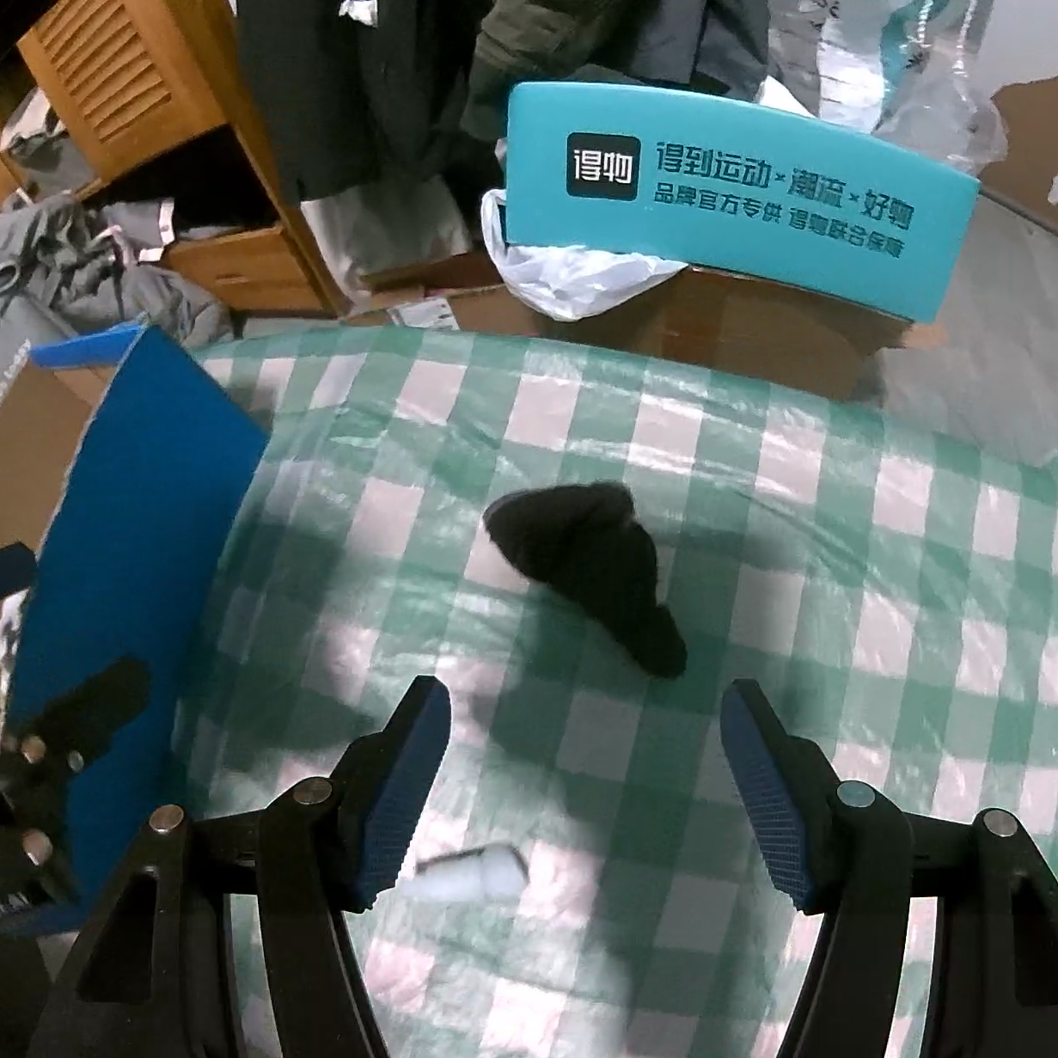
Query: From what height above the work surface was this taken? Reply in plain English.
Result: The lens's height over the work surface is 8.8 inches.
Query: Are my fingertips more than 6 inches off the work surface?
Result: No.
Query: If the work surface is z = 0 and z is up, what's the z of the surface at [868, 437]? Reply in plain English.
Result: The surface at [868, 437] is 0.6 inches above the work surface.
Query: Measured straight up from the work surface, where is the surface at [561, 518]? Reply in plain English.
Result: Measured up from the work surface, the surface at [561, 518] is at 1.4 inches.
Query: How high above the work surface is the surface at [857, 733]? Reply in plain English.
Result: Relative to the work surface, the height of the surface at [857, 733] is 0.0 inches.
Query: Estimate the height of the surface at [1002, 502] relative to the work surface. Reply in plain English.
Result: Relative to the work surface, the height of the surface at [1002, 502] is 0.7 inches.
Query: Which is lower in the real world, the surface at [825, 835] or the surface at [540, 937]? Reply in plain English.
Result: Of the surface at [825, 835] and the surface at [540, 937], the surface at [540, 937] is lower.
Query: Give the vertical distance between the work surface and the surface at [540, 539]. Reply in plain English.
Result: The surface at [540, 539] is 1.3 inches above the work surface.
